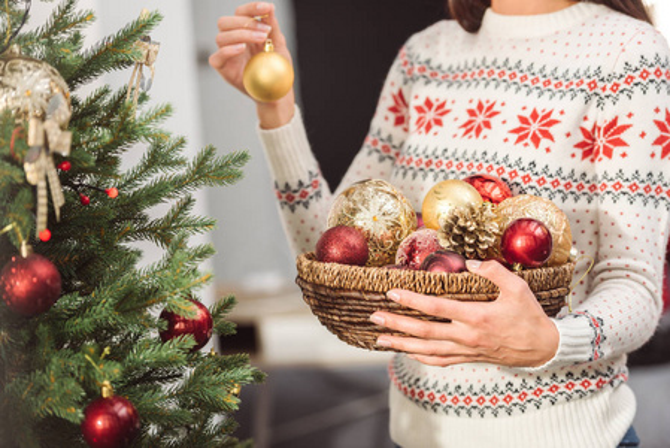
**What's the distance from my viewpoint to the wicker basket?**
3.7 feet

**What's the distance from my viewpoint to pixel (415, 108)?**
4.9 feet

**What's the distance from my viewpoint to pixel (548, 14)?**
4.6 feet

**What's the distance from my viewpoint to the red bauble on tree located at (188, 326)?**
3.8 feet

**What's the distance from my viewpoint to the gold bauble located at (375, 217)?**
4.1 feet

